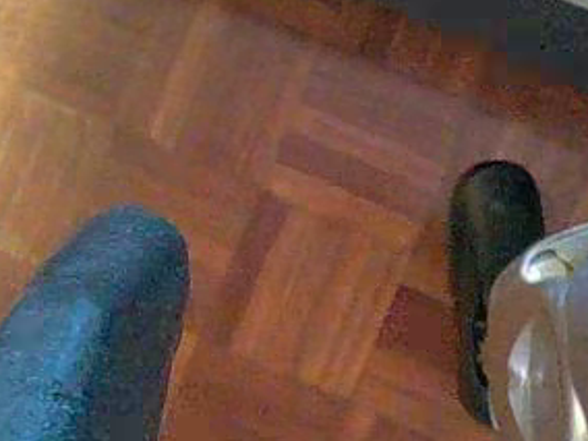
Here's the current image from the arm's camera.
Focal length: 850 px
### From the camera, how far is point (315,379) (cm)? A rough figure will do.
about 67 centimeters

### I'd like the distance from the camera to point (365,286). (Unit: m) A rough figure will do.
about 0.66 meters

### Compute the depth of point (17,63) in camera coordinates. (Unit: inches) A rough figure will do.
about 27 inches

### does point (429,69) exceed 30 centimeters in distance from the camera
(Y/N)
Y

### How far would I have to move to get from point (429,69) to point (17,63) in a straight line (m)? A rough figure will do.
about 0.33 meters

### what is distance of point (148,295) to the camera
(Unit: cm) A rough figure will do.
about 9 centimeters

